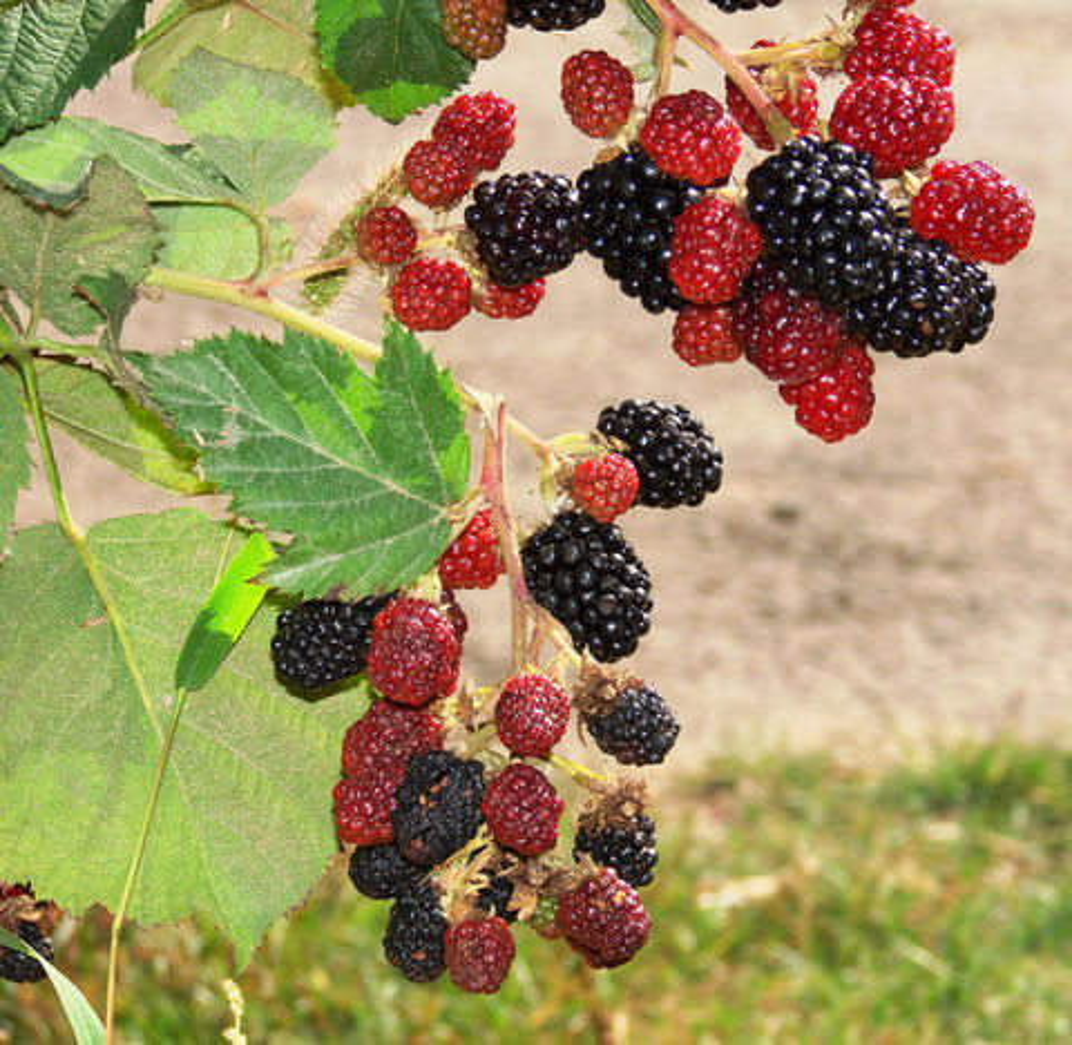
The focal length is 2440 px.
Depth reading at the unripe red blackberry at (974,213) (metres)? 0.324 m.
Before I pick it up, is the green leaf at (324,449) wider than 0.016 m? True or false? True.
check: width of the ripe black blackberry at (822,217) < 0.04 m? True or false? True.
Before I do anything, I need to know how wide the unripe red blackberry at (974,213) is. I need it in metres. 0.013 m.
